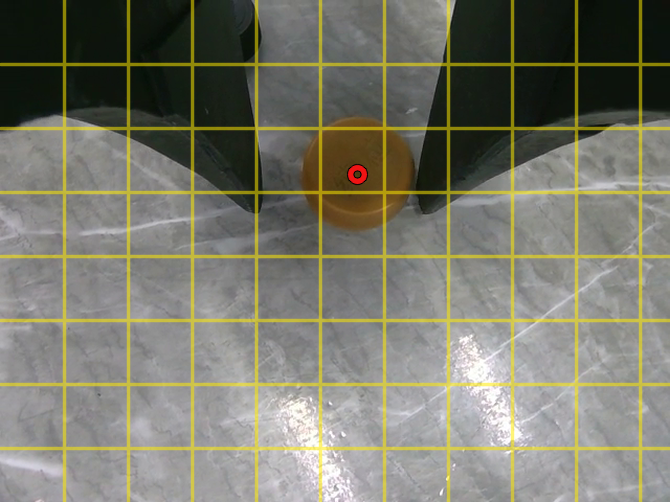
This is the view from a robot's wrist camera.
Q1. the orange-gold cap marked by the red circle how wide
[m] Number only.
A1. 0.039

